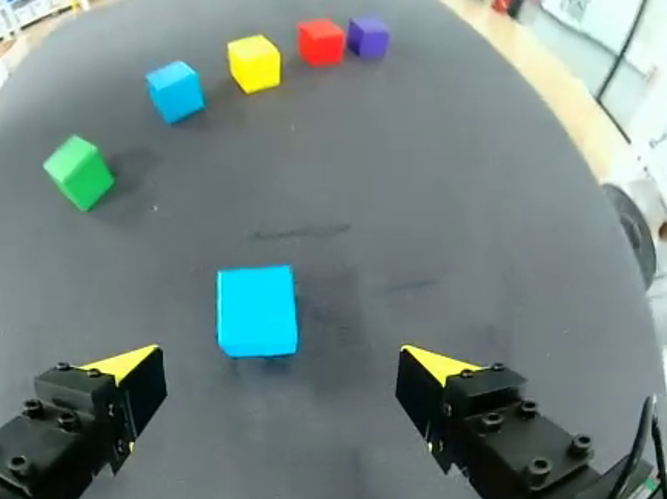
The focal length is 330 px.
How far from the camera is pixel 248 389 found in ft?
0.426

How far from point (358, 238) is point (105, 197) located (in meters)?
0.155

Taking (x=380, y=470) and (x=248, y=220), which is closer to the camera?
(x=380, y=470)

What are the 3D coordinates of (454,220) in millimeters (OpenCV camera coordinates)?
(74, -17, 189)

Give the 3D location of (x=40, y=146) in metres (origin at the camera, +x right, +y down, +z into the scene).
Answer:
(-0.236, -0.084, 0.174)

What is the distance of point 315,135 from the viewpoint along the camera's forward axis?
20.6 centimetres

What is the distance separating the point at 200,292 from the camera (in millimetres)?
147

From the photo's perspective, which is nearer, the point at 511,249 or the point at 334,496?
the point at 334,496

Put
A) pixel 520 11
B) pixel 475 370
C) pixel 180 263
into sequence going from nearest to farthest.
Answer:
pixel 475 370
pixel 180 263
pixel 520 11

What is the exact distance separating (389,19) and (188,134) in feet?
1.003

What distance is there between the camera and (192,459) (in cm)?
11.0

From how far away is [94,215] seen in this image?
15.5 cm

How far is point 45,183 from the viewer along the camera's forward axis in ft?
0.523

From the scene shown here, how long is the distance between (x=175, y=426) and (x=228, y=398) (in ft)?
0.092

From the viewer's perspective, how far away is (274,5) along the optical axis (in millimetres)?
317

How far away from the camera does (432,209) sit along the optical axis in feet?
0.625

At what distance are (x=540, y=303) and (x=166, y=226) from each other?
22.5 cm

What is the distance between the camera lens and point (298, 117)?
213 millimetres

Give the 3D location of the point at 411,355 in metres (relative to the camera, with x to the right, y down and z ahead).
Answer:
(0.025, 0.034, 0.099)

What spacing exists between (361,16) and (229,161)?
289mm

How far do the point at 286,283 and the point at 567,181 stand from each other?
264 millimetres

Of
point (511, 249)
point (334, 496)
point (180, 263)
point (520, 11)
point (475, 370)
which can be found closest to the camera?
point (475, 370)

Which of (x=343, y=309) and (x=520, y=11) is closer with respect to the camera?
(x=343, y=309)
